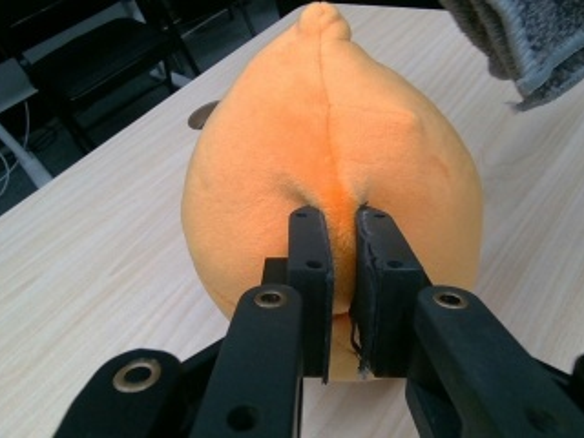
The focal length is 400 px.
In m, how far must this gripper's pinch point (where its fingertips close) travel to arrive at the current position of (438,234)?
0.031

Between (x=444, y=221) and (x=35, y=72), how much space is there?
55.15 inches

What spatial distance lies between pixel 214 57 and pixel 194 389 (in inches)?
84.37

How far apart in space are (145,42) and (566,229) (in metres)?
1.312

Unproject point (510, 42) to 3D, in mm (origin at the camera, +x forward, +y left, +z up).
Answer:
(140, -79, 64)

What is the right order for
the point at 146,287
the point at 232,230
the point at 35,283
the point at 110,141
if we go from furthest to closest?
1. the point at 110,141
2. the point at 35,283
3. the point at 146,287
4. the point at 232,230

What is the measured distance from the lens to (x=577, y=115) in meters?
0.269

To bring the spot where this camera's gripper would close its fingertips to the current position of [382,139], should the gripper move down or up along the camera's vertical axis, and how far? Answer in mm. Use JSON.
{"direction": "up", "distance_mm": 29}

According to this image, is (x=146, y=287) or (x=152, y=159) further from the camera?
(x=152, y=159)

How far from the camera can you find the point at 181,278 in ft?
0.855

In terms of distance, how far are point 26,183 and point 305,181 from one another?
74.73 inches

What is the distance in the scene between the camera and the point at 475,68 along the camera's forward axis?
0.337m

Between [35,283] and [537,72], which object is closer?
[537,72]

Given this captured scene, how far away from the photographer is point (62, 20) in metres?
1.345

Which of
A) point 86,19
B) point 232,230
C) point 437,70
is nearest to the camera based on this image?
point 232,230

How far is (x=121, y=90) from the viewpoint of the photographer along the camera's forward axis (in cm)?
181.6

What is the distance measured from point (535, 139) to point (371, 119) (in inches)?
8.49

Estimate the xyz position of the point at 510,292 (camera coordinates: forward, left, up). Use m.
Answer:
(0.198, -0.111, -0.038)

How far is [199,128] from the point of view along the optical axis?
387 mm

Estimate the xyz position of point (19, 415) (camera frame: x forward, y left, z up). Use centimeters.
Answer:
(22.3, 15.2, -10.9)

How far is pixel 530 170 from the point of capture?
24.8 cm

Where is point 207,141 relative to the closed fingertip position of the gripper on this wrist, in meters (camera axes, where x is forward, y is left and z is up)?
(0.012, 0.039, 0.032)

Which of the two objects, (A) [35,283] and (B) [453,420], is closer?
(B) [453,420]

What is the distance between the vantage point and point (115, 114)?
5.721 ft

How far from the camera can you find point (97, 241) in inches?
12.07

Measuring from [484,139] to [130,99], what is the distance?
175.1 centimetres

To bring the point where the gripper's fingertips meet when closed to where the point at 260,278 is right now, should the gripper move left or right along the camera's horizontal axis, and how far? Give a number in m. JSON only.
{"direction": "left", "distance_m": 0.022}
